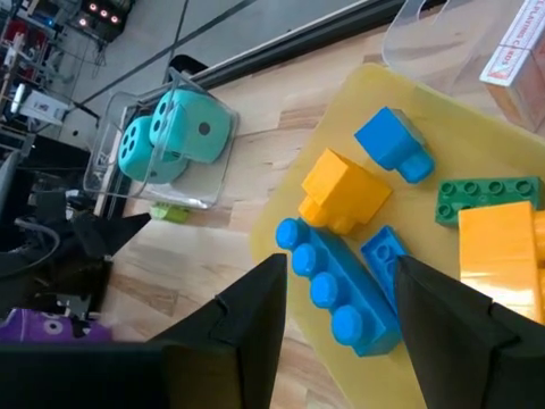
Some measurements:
The small green brick at (463,193): still ahead of the fingertips after they advance 7 cm in the direction they face?
Answer: yes
How much left-right adjustment before the fingers are lined up with the small green brick at (463,193) in centimeters?
Answer: right 9.8 cm
